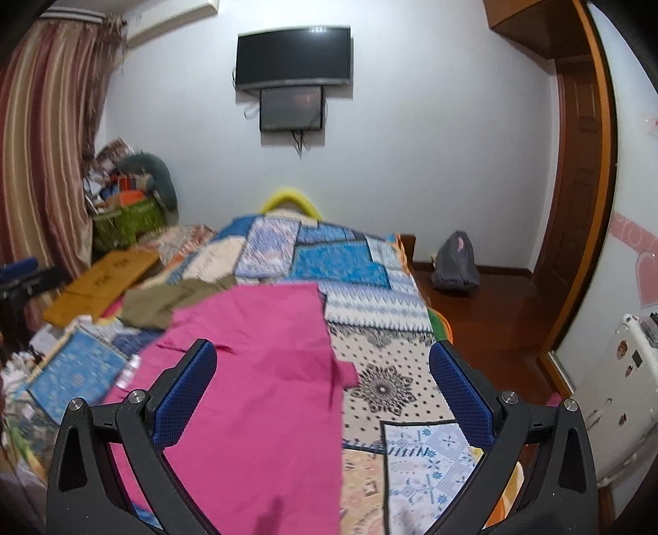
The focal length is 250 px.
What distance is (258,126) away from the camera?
1.433 m

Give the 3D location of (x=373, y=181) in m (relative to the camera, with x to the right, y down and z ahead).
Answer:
(0.338, -0.595, 1.572)

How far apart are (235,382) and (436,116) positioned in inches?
69.95

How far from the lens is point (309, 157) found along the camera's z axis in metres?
1.521

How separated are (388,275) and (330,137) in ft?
3.929

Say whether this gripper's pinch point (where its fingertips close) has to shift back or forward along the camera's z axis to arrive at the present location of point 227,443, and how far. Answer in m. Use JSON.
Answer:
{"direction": "forward", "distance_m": 0.070}

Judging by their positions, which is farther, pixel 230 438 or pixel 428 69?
pixel 428 69

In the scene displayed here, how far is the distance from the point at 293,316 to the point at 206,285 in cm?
29.4

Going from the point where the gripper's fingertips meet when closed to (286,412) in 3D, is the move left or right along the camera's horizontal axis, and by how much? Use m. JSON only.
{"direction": "left", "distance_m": 0.042}

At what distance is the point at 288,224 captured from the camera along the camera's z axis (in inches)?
35.76

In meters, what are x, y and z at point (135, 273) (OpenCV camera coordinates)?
(-0.679, 0.003, 0.747)

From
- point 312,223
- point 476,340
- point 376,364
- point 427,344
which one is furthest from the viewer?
point 476,340

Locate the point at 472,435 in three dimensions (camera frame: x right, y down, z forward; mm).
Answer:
(54, 58, 65)

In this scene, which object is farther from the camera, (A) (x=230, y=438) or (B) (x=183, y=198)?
(B) (x=183, y=198)

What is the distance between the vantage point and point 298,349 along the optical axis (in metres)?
0.336

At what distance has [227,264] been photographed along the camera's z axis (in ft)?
2.393

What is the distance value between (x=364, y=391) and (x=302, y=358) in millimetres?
114

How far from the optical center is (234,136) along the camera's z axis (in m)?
1.461

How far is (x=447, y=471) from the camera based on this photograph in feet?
0.696

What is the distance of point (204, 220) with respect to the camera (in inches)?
68.56

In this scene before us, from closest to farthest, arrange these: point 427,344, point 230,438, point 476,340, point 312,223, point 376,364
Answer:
point 230,438 < point 376,364 < point 427,344 < point 312,223 < point 476,340

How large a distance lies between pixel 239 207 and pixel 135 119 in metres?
1.256

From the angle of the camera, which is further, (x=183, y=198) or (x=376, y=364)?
(x=183, y=198)

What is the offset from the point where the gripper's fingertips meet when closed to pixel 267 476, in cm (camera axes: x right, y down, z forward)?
(-5.2, 15.5, 4.9)

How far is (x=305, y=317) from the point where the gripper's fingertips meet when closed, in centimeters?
33.4

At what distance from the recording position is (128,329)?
436mm

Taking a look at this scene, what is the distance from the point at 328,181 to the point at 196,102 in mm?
1139
